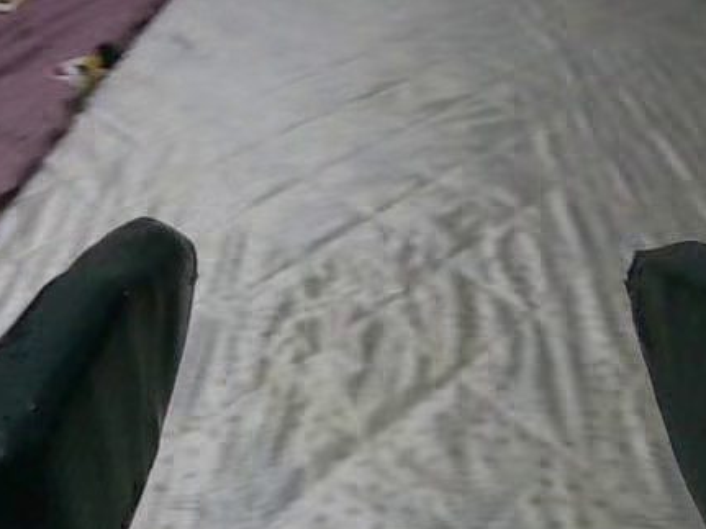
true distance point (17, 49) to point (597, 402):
35 in
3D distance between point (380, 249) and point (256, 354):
7 in
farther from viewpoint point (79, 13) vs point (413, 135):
point (79, 13)
